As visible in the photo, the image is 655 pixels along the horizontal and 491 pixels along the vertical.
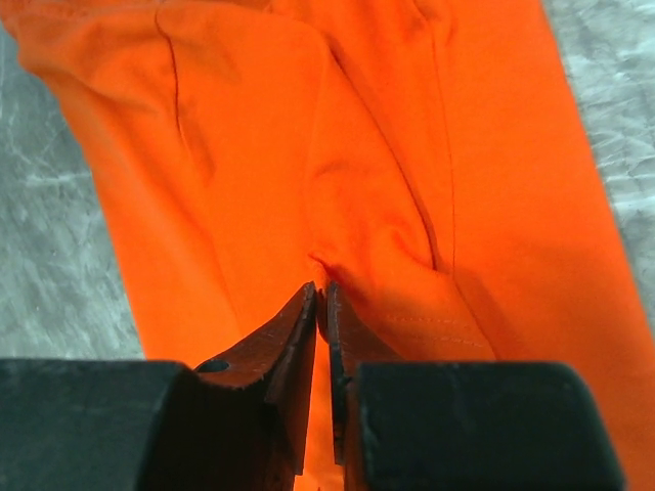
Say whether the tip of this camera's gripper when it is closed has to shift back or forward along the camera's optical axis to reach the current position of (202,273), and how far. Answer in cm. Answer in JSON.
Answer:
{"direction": "forward", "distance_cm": 4.1}

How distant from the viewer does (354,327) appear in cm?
10.0

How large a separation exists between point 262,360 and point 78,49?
17.0 cm

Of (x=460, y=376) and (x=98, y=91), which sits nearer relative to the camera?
(x=460, y=376)

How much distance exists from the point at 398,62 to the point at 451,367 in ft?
0.453

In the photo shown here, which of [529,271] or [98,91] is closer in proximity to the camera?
[529,271]

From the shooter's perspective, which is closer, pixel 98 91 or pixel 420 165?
pixel 420 165

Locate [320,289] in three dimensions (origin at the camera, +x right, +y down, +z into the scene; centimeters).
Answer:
(-0.6, 1.8, 15.8)

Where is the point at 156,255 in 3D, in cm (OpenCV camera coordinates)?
(-9.2, 0.6, 20.7)

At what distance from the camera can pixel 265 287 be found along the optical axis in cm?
17.9

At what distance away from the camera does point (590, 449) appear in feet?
0.100

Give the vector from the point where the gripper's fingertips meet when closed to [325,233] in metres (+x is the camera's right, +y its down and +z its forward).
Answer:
(0.002, -0.022, 0.005)

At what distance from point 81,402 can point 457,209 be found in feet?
0.450

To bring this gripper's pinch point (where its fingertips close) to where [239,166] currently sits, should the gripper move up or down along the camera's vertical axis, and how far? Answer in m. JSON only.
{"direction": "up", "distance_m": 0.052}

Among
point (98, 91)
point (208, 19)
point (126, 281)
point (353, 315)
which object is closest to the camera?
point (353, 315)

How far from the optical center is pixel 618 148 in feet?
0.436

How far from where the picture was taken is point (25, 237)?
0.846 ft

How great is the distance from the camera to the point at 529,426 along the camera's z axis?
0.031m

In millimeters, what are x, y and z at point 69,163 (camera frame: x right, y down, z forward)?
(-155, -47, 233)

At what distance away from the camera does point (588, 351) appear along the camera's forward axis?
139 mm

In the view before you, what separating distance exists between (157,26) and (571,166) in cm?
16.7

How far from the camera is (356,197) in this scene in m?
0.152

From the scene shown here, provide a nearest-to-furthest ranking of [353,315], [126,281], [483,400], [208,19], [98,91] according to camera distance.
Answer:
[483,400]
[353,315]
[208,19]
[98,91]
[126,281]

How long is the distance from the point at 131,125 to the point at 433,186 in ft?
0.458

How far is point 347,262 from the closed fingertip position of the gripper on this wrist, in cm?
1.5

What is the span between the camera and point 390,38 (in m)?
0.147

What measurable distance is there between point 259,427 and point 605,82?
0.488ft
